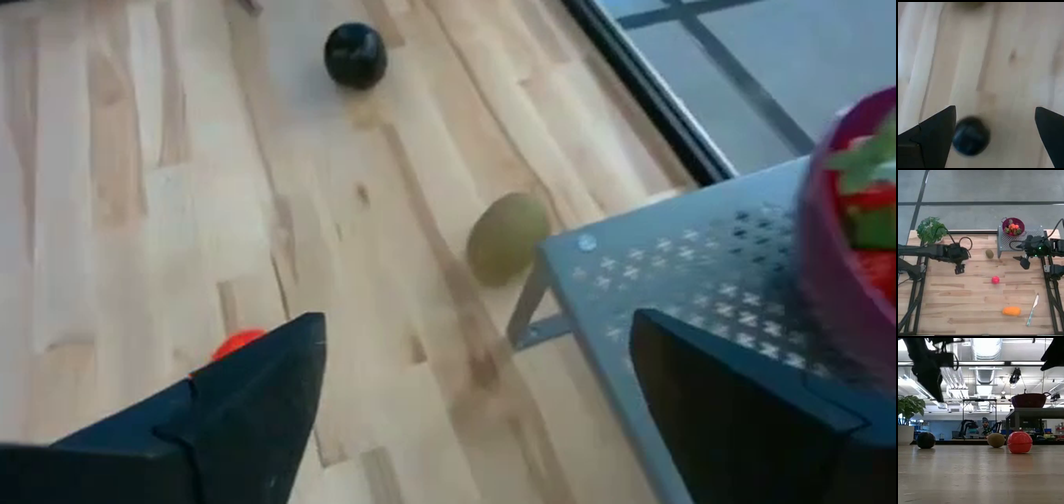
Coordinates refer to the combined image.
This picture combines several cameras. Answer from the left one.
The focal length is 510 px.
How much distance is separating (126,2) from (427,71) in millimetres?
342

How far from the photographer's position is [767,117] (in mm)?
1661

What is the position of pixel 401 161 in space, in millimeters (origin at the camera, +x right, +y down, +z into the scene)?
(-41, -79, 448)

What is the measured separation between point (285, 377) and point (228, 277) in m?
0.335

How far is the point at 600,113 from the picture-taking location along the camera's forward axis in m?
0.482

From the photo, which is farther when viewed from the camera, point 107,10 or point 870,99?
point 107,10

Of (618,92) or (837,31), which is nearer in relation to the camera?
(618,92)

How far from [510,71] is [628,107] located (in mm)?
118

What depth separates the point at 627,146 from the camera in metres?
0.463

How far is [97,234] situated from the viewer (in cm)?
40.2

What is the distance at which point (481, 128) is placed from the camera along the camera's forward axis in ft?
1.538

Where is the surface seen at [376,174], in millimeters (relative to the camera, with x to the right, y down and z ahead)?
(-61, -67, 440)

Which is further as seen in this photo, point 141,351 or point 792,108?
point 792,108

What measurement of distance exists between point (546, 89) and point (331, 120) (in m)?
0.208

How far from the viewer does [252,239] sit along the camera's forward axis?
405mm

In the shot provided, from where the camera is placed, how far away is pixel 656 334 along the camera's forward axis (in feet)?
0.322

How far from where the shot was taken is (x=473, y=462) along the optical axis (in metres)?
0.330
